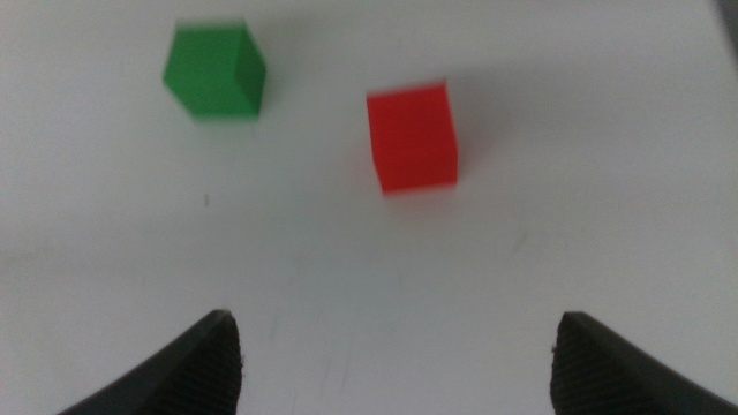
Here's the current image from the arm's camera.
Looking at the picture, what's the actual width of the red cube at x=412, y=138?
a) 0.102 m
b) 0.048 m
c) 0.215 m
b
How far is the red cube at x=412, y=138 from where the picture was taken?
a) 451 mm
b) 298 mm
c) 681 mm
b
